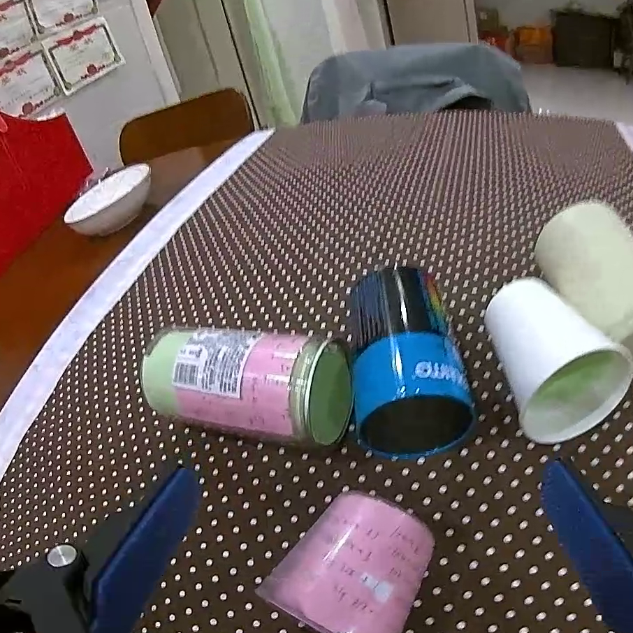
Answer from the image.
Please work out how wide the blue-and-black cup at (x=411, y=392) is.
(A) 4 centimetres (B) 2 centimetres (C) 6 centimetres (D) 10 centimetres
C
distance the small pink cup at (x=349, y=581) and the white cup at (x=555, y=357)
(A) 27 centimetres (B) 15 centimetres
B
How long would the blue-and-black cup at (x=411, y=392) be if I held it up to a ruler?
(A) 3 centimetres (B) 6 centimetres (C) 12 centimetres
C
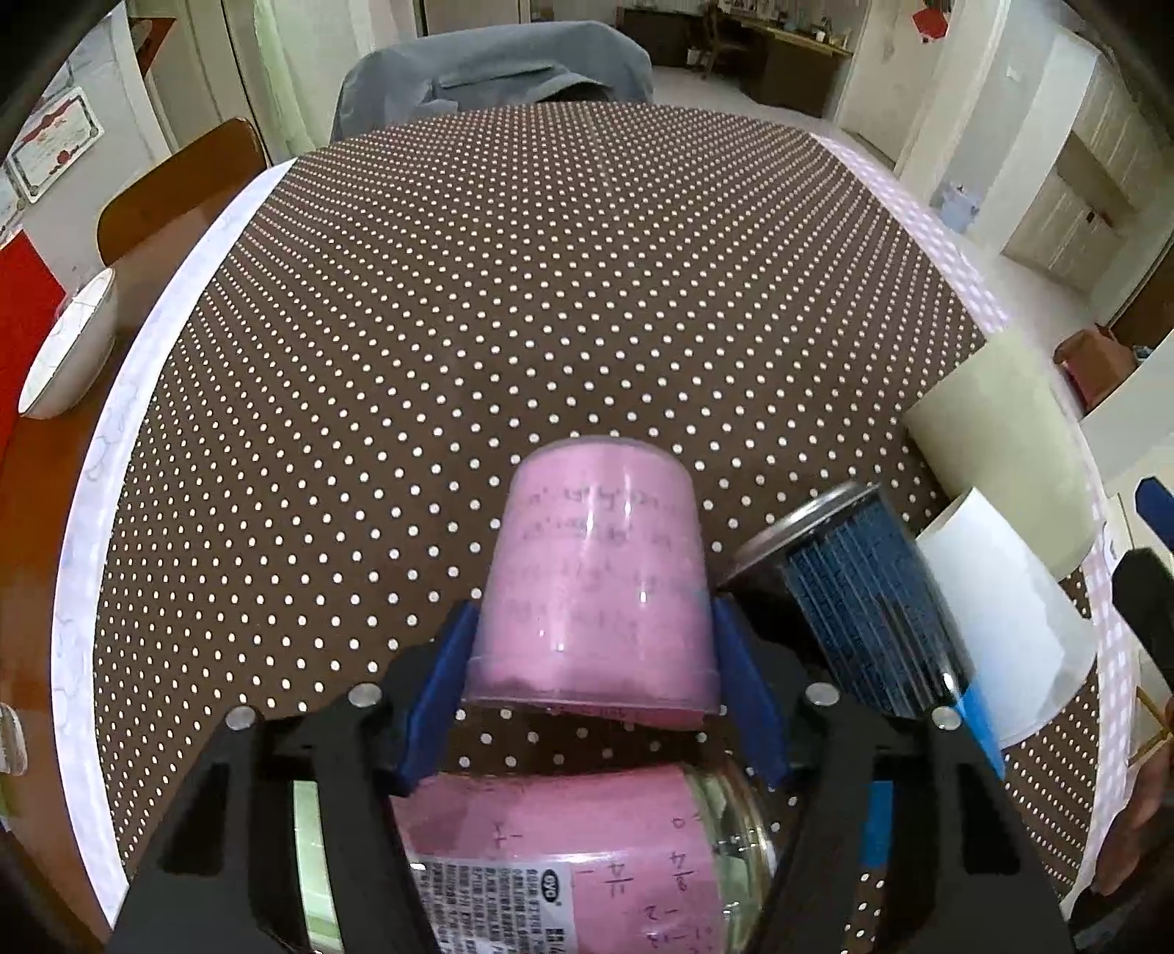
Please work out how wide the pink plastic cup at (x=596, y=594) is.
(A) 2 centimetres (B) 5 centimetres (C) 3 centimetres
B
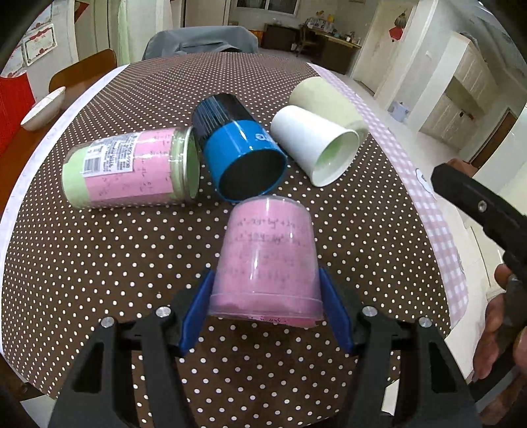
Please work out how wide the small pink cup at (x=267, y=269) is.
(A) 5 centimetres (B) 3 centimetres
A
